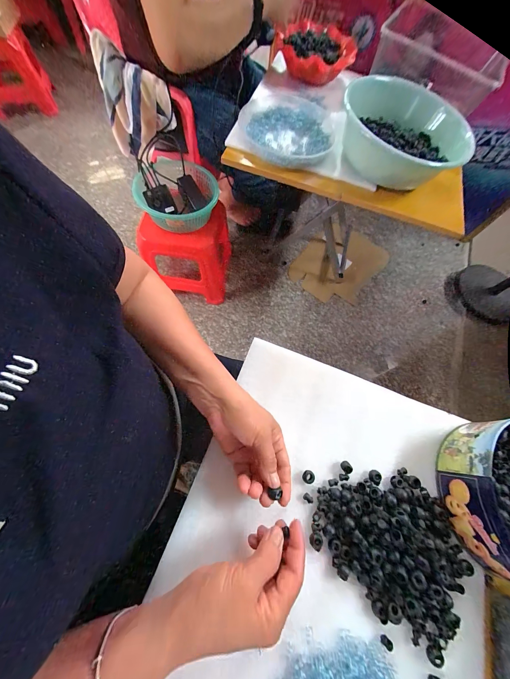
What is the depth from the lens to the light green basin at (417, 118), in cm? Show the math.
Opposite edges: (342, 140), (475, 140)
Physical size parallel to the image plane ≈ 32.2 cm
Size in the image = 475 - 342 = 133 px
Focal length ≈ 250 px
Distance from the camera = focal length · physical size / size in the image = 250 · 32.2 / 133 = 60.5 cm
